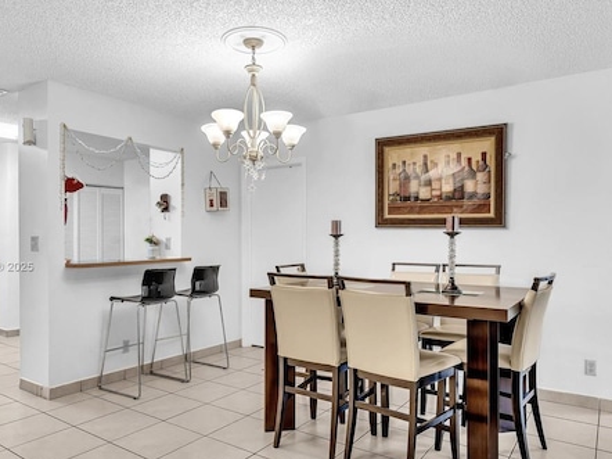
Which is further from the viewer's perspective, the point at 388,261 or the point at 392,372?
the point at 388,261

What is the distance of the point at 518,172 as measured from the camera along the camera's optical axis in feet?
12.8

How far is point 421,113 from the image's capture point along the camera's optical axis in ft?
14.4

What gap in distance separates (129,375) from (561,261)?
147 inches

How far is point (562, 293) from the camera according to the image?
12.1ft

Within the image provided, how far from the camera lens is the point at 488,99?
4.06 metres

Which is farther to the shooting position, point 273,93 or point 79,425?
point 273,93

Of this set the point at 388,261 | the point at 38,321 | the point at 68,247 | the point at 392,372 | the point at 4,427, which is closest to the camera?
the point at 392,372

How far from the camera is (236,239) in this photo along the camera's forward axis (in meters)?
5.45

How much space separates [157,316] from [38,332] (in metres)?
1.05

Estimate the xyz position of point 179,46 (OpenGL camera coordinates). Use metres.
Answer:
(-0.79, 1.13, -3.13)

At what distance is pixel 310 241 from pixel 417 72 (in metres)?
1.97

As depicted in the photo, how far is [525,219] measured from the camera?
12.7 ft

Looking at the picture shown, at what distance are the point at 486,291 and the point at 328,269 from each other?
2.12 meters

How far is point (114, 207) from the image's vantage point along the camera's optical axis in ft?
23.0

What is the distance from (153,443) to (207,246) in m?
2.54

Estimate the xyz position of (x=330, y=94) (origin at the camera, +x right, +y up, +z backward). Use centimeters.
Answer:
(20, 110, -413)

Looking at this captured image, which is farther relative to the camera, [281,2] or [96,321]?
[96,321]

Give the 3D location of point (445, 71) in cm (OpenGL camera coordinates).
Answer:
(100, 112, -361)

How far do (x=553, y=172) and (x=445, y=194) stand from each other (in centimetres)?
82

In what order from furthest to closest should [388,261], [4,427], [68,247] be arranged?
1. [68,247]
2. [388,261]
3. [4,427]

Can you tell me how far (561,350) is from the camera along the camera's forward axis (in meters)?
3.68

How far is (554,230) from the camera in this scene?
375cm
